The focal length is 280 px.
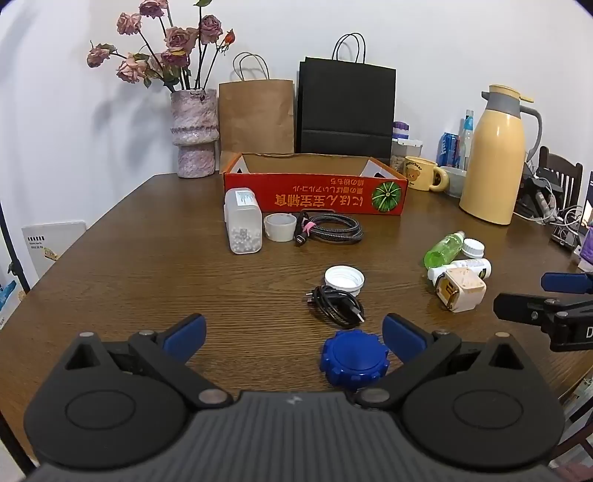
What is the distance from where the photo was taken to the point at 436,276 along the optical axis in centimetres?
28.2

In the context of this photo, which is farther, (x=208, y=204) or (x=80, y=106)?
(x=80, y=106)

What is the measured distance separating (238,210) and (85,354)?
10.53 inches

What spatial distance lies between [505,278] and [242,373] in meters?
0.369

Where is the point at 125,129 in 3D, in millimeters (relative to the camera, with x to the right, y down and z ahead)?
(-533, -369, 692)

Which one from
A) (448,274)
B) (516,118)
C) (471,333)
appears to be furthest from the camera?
(516,118)

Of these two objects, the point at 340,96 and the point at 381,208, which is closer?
the point at 381,208

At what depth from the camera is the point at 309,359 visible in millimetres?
209

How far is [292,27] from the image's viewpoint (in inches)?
24.11

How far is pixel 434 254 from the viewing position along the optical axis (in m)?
0.317

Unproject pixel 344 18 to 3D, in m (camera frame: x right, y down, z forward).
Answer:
(0.148, -0.681, 0.604)

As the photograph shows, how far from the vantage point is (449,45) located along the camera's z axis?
64.4 centimetres

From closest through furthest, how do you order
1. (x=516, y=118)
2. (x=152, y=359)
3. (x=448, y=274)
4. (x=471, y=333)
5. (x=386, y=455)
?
(x=386, y=455), (x=152, y=359), (x=471, y=333), (x=448, y=274), (x=516, y=118)

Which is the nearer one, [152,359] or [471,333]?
[152,359]

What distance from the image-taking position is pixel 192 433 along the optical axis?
0.145 feet

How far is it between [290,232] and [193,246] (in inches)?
5.38

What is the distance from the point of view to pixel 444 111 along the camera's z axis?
763 millimetres

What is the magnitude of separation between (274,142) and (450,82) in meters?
0.650

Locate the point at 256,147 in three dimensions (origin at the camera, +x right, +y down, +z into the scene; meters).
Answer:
(-0.104, -0.271, 0.709)

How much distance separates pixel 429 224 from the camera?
469mm

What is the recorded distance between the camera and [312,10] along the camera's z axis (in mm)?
586

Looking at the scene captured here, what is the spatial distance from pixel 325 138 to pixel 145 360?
0.697 meters

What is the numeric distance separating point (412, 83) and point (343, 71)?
287 millimetres
